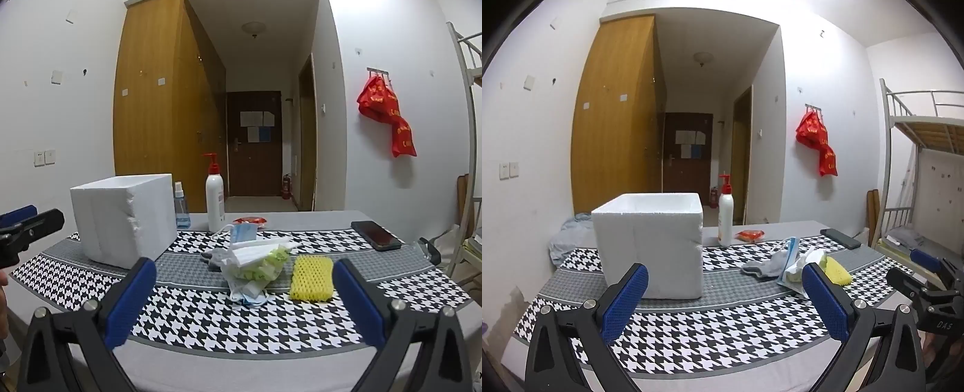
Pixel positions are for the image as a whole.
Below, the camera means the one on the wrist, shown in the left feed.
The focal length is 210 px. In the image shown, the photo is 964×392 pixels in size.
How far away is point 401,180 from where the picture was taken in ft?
4.29

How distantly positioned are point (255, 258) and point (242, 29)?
296.8 centimetres

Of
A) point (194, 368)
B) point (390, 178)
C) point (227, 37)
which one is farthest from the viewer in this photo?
point (227, 37)

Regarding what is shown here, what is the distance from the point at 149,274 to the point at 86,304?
0.132 feet

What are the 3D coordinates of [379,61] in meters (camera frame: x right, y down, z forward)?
(1.070, -1.050, 1.118)

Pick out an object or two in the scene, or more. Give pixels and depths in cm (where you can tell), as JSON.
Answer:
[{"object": "blue spray bottle", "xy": [181, 206], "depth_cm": 57.2}, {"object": "yellow foam net sleeve", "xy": [312, 277]}, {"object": "black phone", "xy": [377, 235], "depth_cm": 43.5}, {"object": "white pump bottle", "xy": [214, 201], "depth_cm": 52.4}, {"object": "white foam box", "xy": [122, 219], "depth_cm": 32.9}, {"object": "red packet", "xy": [250, 220]}]

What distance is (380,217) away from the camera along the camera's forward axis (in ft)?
4.55

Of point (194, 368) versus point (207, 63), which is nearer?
point (194, 368)

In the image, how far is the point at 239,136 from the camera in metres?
3.97

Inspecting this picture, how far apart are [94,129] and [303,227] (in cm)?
164.0

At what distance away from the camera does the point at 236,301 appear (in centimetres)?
26.5

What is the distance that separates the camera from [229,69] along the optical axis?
3.69 metres

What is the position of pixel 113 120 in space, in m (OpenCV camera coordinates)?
(-1.120, -0.661, 1.537)

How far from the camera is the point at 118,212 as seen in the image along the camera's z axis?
327 mm

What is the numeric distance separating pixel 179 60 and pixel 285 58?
2486 mm

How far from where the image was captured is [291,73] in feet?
10.61

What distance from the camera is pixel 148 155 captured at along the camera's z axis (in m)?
1.58

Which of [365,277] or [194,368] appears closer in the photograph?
[194,368]
